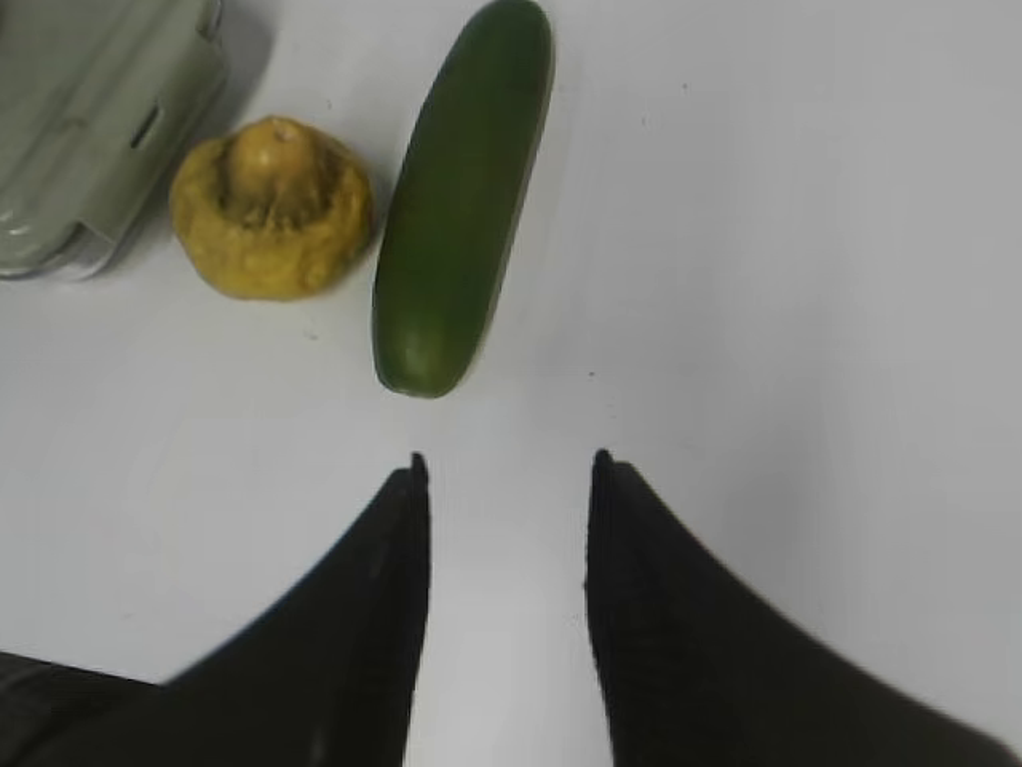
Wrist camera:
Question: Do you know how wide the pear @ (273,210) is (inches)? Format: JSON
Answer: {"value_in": 2.9}

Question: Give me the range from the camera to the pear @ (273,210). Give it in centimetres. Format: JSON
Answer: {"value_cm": 27.4}

